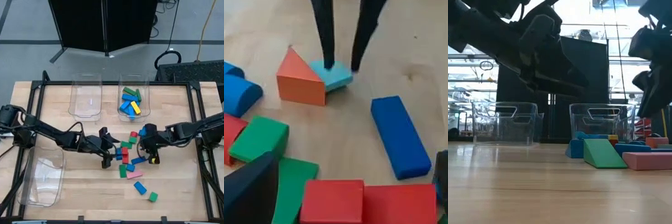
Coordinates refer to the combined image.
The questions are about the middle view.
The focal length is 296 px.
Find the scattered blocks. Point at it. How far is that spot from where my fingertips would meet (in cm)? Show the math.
Where the fingertips would meet: at (355, 170), depth ≈ 11.0 cm
Scattered blocks: at (399, 135), depth ≈ 22.6 cm
Forward = object depth - fingertip depth = 22.6 - 11.0 = 11.6 cm
Right of the fingertips ≈ 4.4 cm
Down from the fingertips ≈ -0.7 cm
Straight-line distance = sqrt(forward^2 + right^2 + down^2) = sqrt(11.6^2 + 4.4^2 + (-0.7)^2) = 12.4 cm
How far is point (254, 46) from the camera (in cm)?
32.3
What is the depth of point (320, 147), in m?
0.23
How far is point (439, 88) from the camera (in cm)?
28.1
